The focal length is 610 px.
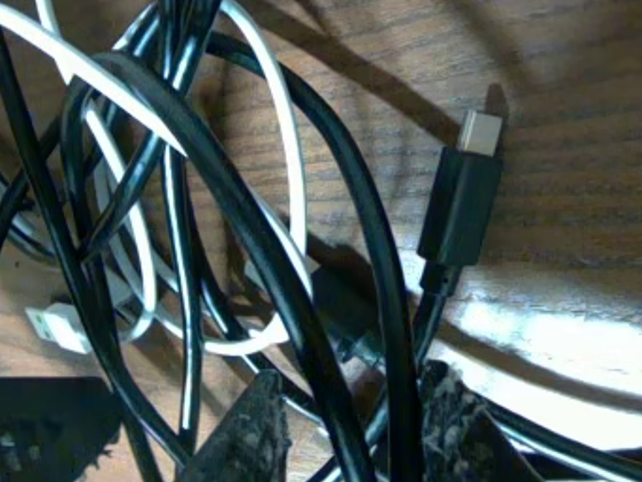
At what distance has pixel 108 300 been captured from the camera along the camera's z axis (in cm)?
15.4

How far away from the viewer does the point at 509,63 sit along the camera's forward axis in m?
0.10

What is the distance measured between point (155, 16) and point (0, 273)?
0.12 m

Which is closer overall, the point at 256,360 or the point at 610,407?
the point at 610,407

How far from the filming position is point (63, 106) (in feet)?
0.44

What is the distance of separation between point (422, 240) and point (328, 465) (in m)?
0.05

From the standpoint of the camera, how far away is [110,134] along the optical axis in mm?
140

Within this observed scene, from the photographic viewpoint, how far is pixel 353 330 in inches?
4.88

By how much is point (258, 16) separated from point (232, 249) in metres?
0.06

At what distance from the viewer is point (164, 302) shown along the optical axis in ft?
0.54

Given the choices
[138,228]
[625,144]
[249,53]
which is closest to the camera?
[625,144]

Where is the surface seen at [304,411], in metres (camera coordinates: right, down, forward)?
(-0.004, 0.039, 0.141)

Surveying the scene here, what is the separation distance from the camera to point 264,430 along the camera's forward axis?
7.7 cm

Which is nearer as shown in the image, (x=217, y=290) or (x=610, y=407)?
(x=610, y=407)

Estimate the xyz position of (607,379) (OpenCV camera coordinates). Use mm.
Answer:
(51, 25, 109)

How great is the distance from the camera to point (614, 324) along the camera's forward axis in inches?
4.15

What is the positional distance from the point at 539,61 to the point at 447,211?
0.098 feet

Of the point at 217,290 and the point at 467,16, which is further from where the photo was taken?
the point at 217,290

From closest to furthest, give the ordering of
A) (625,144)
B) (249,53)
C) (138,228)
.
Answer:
(625,144)
(249,53)
(138,228)

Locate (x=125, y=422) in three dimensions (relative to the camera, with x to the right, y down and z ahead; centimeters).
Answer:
(-5.0, 4.6, 15.9)

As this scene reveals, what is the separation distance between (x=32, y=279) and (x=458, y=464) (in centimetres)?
16.6

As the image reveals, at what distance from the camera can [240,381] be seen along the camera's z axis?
0.16 m
